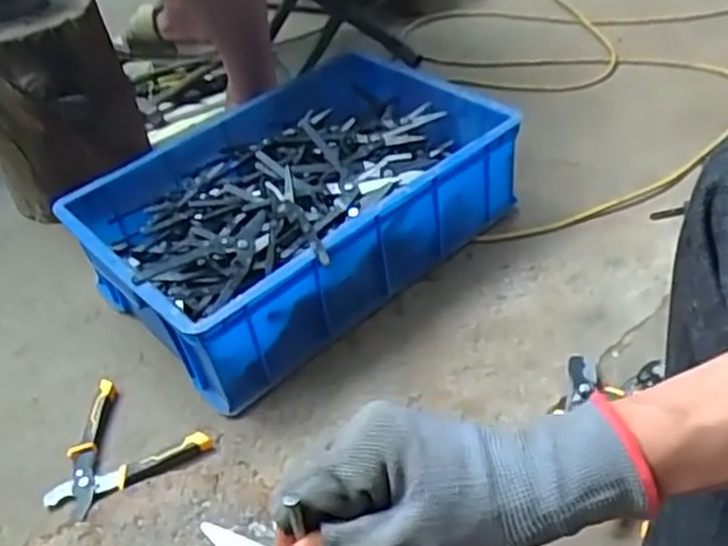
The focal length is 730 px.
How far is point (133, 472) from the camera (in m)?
0.791
